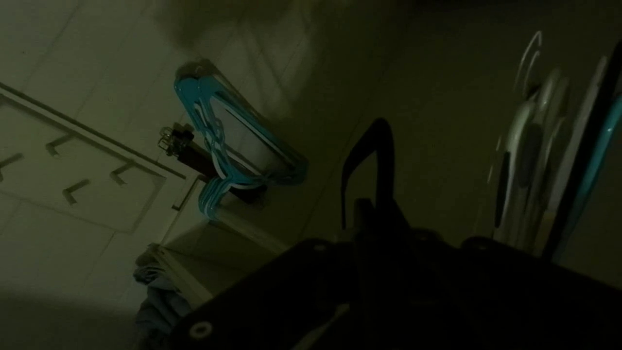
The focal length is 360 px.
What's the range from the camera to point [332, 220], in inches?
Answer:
approx. 40.9 inches
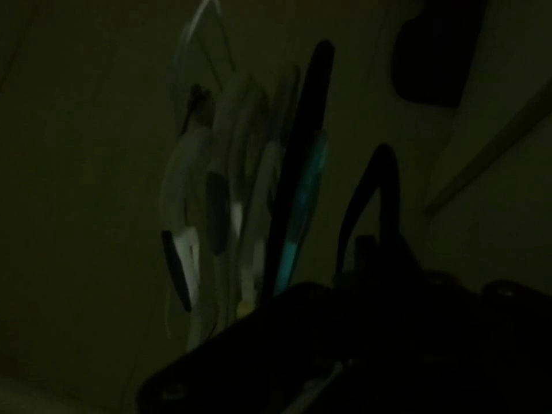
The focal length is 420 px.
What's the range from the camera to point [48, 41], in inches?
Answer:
approx. 33.8 inches
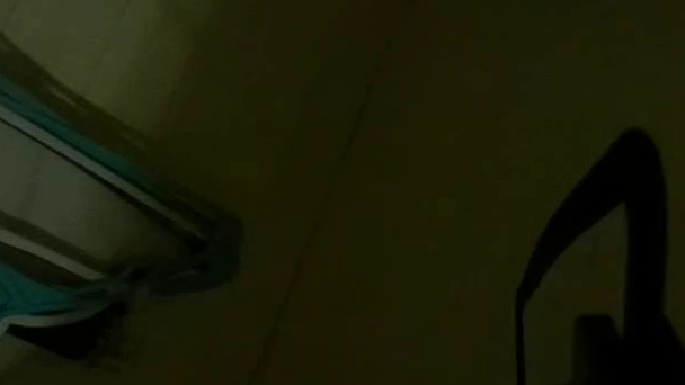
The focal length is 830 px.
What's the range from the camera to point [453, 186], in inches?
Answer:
approx. 36.1 inches
